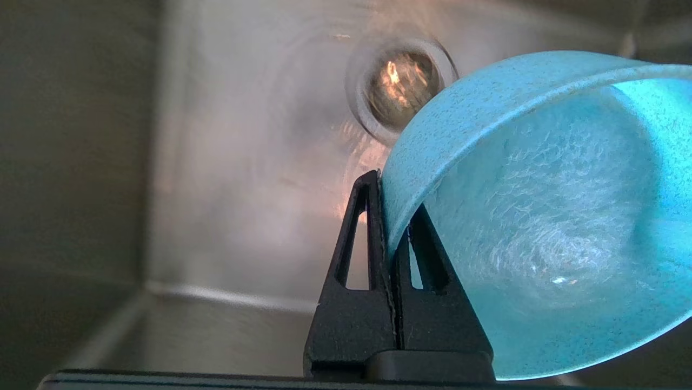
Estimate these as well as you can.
* **the light blue bowl at 546,216 z distance from camera:** 5.8 in
* **the light blue bowl at 546,216 / the drain strainer at 400,86 distance:** 9.7 in
* **the drain strainer at 400,86 depth (from camera):** 14.2 in
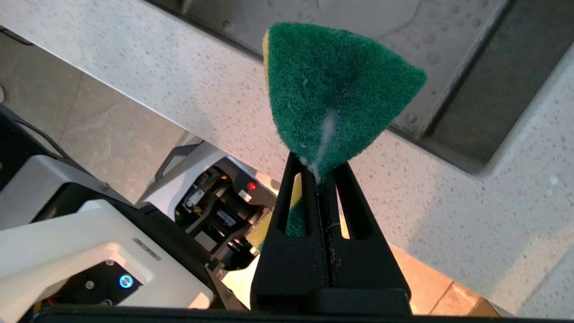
* **the surface at 389,260 z distance from camera:** 3.0 in
* **the surface at 300,85 / the sponge at 333,90 distance:** 0.5 in
* **the sponge at 333,90 depth (from camera):** 3.9 in
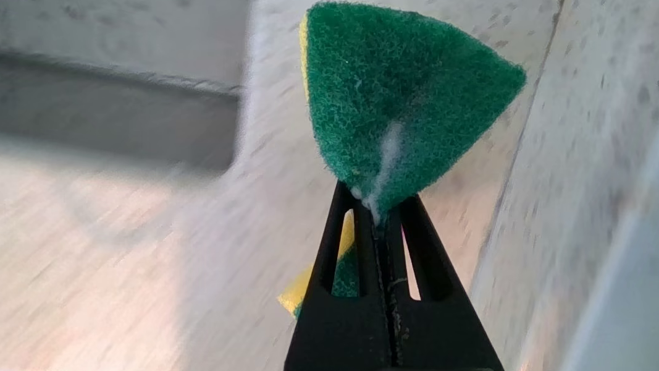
* **the sponge at 398,95 z distance from camera:** 4.0 in
* **the surface at 512,175 / the sponge at 398,95 distance:** 2.8 in
* **the surface at 151,350 depth (from camera):** 6.9 in
